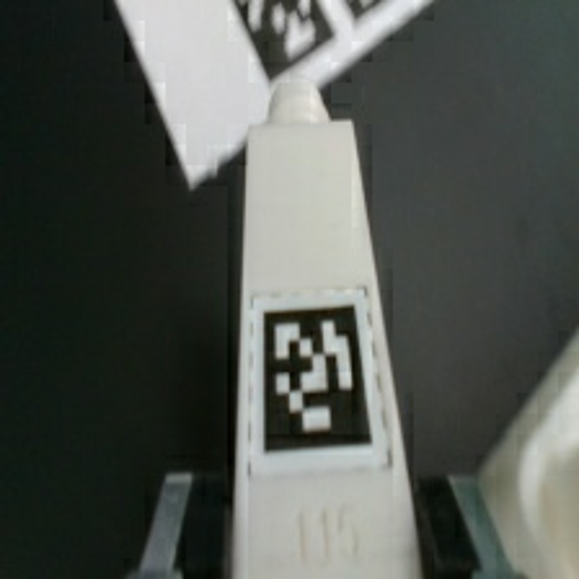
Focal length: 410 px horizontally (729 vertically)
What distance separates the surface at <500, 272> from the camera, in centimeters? 22 centimeters
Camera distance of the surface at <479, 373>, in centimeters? 20 centimeters
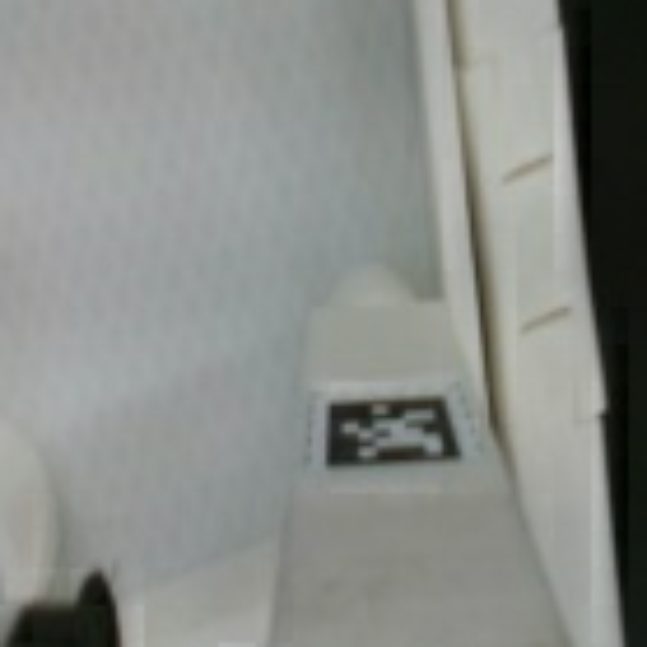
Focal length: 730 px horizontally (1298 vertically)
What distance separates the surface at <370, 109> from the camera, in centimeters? 19 centimeters
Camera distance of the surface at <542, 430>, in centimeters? 17 centimeters
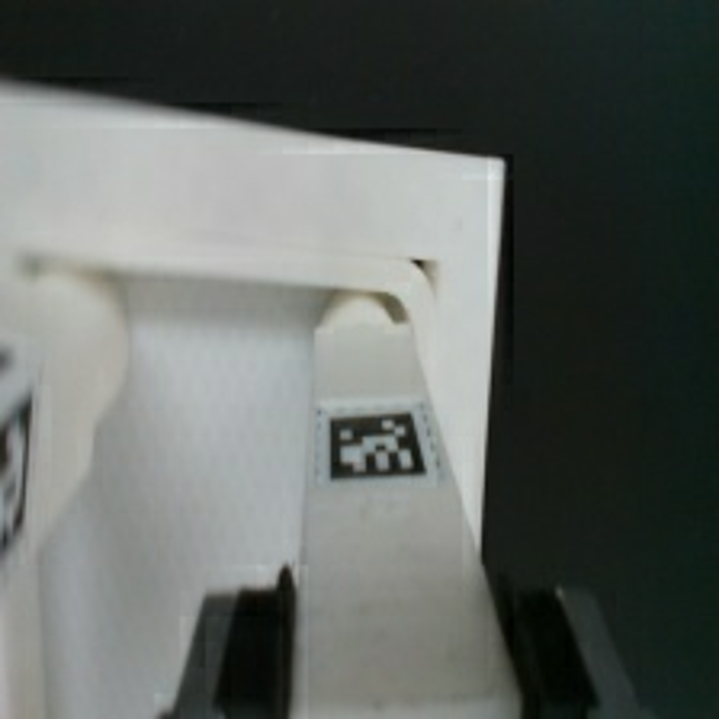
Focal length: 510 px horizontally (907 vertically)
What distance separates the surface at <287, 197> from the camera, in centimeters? 17 centimeters
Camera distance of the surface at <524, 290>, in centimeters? 21 centimeters
